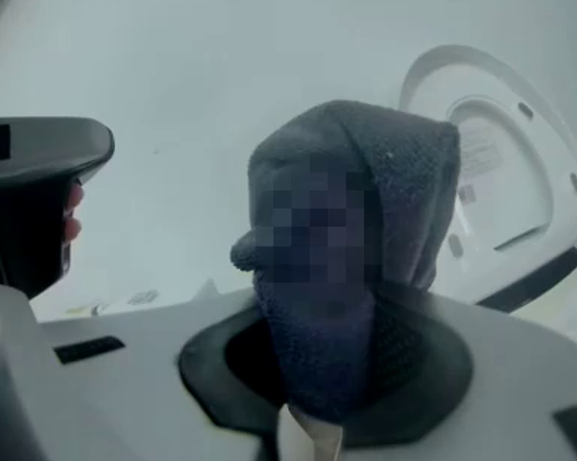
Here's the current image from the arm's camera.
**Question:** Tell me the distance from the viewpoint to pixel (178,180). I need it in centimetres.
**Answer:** 57.1 cm.

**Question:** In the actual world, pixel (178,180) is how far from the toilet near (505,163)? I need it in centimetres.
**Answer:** 76.8 cm.

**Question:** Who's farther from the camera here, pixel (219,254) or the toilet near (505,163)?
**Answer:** Pixel (219,254).

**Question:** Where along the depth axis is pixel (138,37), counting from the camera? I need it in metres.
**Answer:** 0.454 m.

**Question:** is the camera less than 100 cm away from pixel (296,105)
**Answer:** Yes.

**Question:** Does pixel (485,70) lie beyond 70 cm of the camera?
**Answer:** No.

